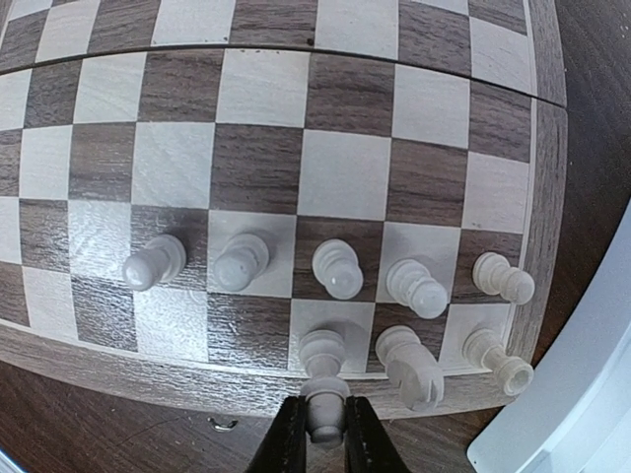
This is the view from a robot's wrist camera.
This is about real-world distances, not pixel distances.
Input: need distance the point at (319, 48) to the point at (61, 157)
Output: ~10.8 centimetres
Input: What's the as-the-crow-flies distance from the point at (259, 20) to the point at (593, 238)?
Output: ~20.6 centimetres
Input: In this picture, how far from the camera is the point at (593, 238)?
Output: ~15.3 centimetres
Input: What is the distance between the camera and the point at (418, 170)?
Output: ~11.4 centimetres
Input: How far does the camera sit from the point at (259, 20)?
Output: ~10.3 centimetres
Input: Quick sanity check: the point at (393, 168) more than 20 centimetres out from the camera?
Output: no
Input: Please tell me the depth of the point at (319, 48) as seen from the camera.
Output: ~10.6 centimetres
